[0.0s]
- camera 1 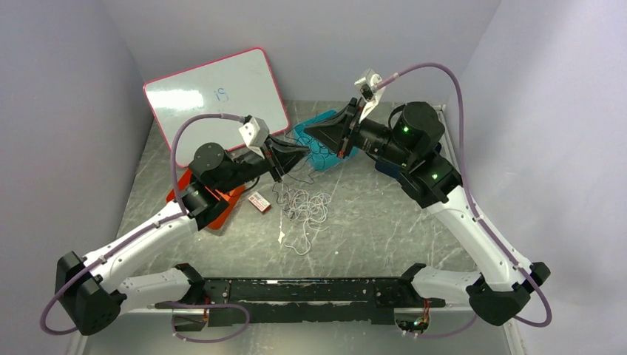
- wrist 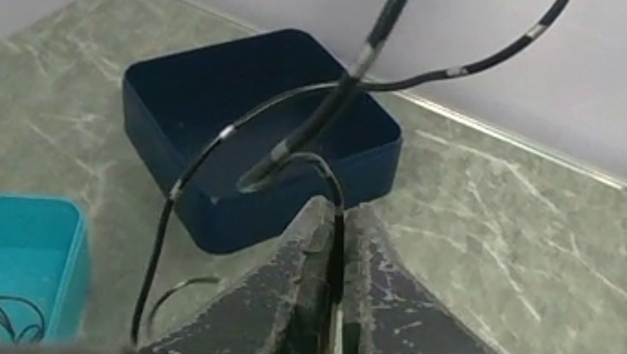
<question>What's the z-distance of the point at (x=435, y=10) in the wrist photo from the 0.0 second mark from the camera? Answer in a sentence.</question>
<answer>The z-distance from the camera to the point at (x=435, y=10) in the wrist photo from the 0.0 second mark is 78.1 centimeters.</answer>
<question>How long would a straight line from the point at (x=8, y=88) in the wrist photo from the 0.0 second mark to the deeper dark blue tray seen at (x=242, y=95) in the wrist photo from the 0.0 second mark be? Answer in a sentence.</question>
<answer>The Euclidean distance from the point at (x=8, y=88) in the wrist photo from the 0.0 second mark to the deeper dark blue tray seen at (x=242, y=95) in the wrist photo from the 0.0 second mark measures 21.1 centimeters.</answer>
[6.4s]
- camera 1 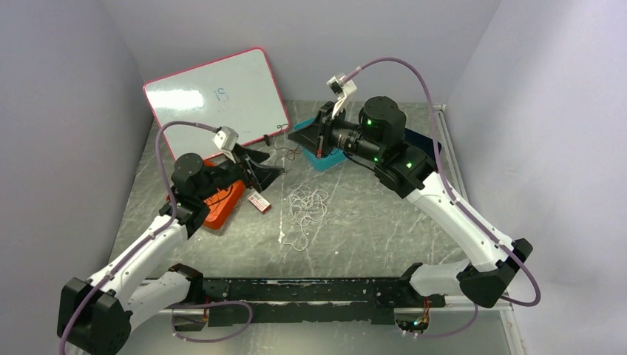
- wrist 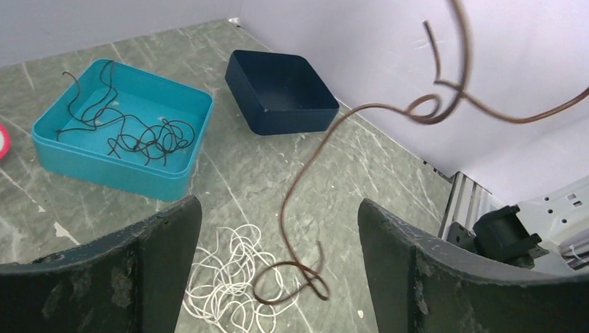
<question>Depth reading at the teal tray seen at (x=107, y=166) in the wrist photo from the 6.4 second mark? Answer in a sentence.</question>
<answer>The camera is separated from the teal tray seen at (x=107, y=166) in the wrist photo from the 6.4 second mark by 38.1 centimeters.</answer>
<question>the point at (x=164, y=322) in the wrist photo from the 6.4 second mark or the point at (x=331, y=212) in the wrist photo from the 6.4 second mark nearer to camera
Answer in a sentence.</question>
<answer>Of the point at (x=164, y=322) in the wrist photo from the 6.4 second mark and the point at (x=331, y=212) in the wrist photo from the 6.4 second mark, the one in front from the camera's view is the point at (x=164, y=322) in the wrist photo from the 6.4 second mark.</answer>
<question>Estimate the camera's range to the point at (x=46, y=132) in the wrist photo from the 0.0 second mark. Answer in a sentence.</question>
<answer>The distance from the camera to the point at (x=46, y=132) in the wrist photo from the 0.0 second mark comes out to 69.8 centimeters.</answer>
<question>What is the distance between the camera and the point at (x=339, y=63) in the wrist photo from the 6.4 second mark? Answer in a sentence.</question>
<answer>The distance from the camera to the point at (x=339, y=63) in the wrist photo from the 6.4 second mark is 79.0 centimeters.</answer>
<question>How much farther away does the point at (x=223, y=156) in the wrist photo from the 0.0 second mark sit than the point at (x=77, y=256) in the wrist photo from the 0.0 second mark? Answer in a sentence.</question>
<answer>The camera's distance to the point at (x=223, y=156) in the wrist photo from the 0.0 second mark is greater than its distance to the point at (x=77, y=256) in the wrist photo from the 0.0 second mark by 15.6 centimeters.</answer>
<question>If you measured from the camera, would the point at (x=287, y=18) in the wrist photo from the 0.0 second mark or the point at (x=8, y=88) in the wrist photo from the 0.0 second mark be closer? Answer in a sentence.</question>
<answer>Of the point at (x=287, y=18) in the wrist photo from the 0.0 second mark and the point at (x=8, y=88) in the wrist photo from the 0.0 second mark, the one in front from the camera's view is the point at (x=8, y=88) in the wrist photo from the 0.0 second mark.</answer>
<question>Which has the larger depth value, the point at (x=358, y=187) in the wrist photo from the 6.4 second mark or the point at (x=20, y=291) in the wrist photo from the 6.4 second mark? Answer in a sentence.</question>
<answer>Ranking the point at (x=358, y=187) in the wrist photo from the 6.4 second mark and the point at (x=20, y=291) in the wrist photo from the 6.4 second mark by depth, the farther comes out as the point at (x=358, y=187) in the wrist photo from the 6.4 second mark.</answer>
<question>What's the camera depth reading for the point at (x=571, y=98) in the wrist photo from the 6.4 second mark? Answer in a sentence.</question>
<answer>From the lens, the point at (x=571, y=98) in the wrist photo from the 6.4 second mark is about 59.0 centimeters away.</answer>
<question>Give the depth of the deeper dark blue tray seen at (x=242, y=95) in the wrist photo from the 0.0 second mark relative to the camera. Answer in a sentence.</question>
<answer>The range from the camera to the deeper dark blue tray seen at (x=242, y=95) in the wrist photo from the 0.0 second mark is 75.4 centimeters.</answer>
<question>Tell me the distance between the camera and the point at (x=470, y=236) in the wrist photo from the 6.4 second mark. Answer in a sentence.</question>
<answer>The point at (x=470, y=236) in the wrist photo from the 6.4 second mark sits 60.2 centimeters from the camera.</answer>
